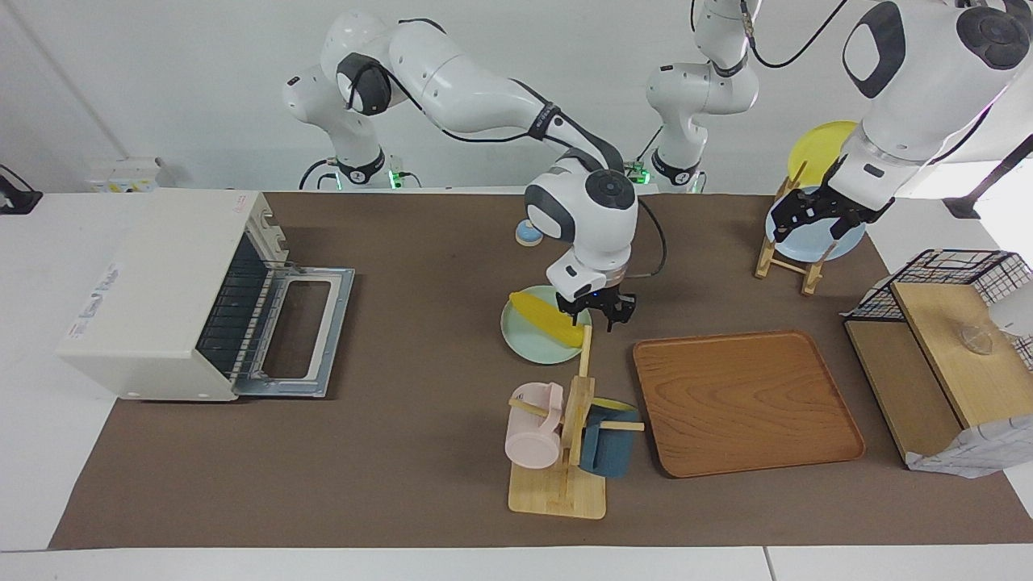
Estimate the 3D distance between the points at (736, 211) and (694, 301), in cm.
31.2
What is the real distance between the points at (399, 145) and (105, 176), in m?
1.096
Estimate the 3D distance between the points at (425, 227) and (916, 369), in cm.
105.8
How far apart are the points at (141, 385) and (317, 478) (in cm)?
32.7
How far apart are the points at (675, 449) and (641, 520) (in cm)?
13.9
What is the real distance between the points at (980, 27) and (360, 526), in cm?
98.6
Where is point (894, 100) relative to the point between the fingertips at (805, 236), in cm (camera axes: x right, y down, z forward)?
-4.1, -12.0, -23.7
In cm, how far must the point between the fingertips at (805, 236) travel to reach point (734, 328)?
29.7
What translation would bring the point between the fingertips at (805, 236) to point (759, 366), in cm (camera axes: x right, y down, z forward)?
2.6, 23.4, 19.8
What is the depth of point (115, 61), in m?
1.552
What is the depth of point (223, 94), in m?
1.663
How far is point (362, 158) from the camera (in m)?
1.242
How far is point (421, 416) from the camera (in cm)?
90.7
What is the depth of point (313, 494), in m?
0.825
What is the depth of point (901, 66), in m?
0.529
